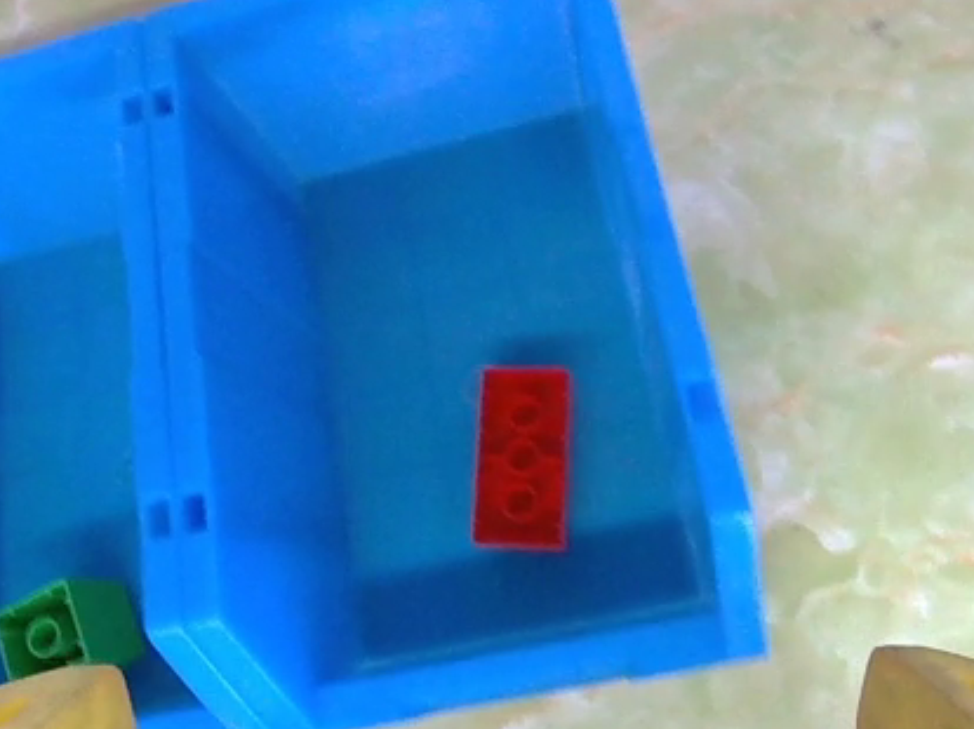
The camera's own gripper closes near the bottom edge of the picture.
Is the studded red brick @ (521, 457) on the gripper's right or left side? Looks like right.
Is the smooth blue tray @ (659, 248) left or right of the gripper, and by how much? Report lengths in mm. Estimate: 48 mm to the right.
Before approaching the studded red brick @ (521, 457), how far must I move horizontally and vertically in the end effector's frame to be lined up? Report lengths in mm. It's 14 mm to the right and 104 mm down in the gripper's frame.
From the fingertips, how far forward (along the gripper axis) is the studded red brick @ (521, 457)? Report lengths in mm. It's 214 mm.
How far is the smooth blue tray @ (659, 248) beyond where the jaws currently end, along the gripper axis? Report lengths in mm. That'd be 170 mm.
